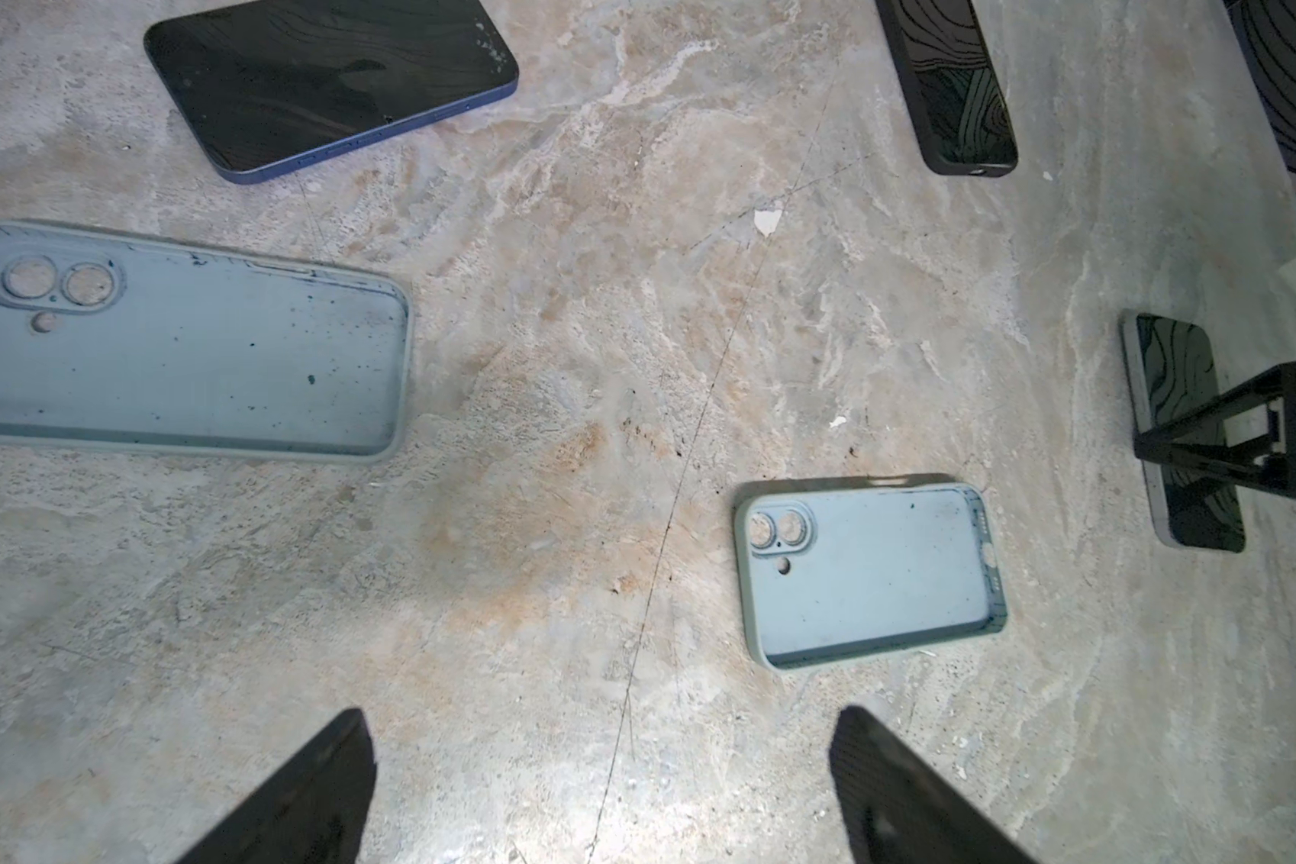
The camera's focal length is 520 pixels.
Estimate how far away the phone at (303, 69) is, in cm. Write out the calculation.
Physical size ≈ 14.5 cm
Endpoints: (180, 112), (482, 8)
Size in the image = √((482 − 180)² + (112 − 8)²) = 319 px
Distance from the camera = focal length × physical size ÷ size in the image = 520 × 14.5 ÷ 319 = 23.6 cm
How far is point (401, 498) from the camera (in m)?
0.21
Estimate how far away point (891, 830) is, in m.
0.07
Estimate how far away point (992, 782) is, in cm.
25.4
